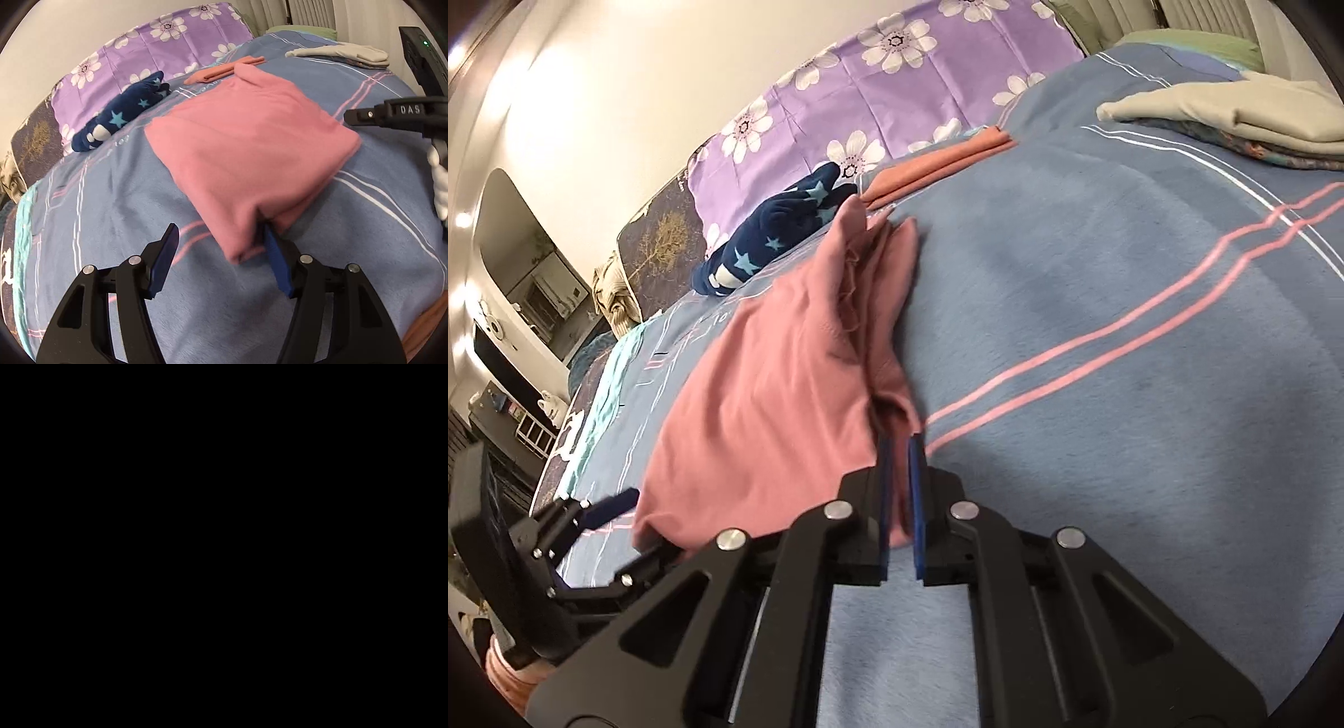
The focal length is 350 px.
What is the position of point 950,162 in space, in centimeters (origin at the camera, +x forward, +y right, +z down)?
(33.0, 5.9, -20.9)

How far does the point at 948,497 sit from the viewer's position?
0.280ft

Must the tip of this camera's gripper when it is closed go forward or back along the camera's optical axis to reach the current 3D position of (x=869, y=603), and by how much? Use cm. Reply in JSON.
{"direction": "back", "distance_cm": 2.8}

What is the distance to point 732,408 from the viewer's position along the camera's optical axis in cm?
18.1

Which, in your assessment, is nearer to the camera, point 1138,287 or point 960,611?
point 960,611

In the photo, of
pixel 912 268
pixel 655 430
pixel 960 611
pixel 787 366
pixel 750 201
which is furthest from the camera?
pixel 750 201

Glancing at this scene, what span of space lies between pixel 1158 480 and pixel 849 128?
1096 mm

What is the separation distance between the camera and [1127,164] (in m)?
0.16

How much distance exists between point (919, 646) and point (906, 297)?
7.24 inches

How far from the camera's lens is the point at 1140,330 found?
0.11m

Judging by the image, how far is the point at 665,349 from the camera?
1.808 feet

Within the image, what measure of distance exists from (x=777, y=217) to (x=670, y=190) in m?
1.06

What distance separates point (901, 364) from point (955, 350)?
3.0cm

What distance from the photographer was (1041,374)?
127 mm

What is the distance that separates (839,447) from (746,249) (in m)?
0.46

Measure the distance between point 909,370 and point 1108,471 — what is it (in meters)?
0.10

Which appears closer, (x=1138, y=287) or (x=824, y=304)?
(x=1138, y=287)

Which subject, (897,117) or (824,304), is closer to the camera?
(824,304)

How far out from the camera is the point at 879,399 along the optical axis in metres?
0.15

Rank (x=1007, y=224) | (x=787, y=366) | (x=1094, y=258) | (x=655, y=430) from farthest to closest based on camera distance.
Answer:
1. (x=655, y=430)
2. (x=1007, y=224)
3. (x=787, y=366)
4. (x=1094, y=258)

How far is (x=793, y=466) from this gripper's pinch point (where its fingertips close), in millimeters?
50

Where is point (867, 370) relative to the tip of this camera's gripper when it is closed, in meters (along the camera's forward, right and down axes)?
(0.036, -0.015, -0.030)

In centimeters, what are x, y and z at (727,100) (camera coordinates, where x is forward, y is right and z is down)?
(90.7, -63.5, -95.8)

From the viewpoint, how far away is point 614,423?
1.866 ft

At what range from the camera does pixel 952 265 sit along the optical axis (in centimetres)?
20.5

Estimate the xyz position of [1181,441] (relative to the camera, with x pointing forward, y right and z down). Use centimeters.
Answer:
(8.0, 9.2, 2.8)

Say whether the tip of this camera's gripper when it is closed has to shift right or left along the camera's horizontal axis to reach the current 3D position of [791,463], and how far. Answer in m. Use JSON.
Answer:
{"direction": "left", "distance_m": 0.048}
